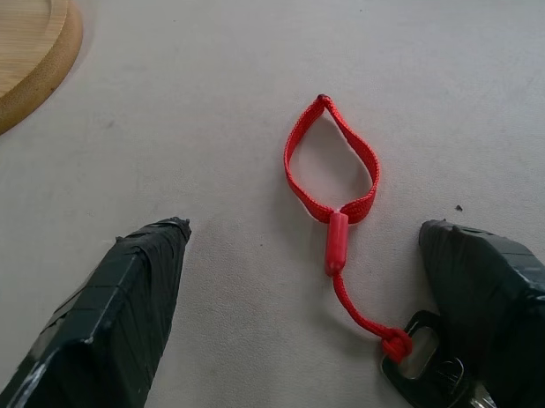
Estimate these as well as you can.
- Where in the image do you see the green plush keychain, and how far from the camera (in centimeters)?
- No green plush keychain in view, so I can't say.
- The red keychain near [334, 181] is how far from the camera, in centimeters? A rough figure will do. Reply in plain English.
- 12cm from the camera.
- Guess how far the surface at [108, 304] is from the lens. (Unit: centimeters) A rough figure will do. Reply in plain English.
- That's 6cm.
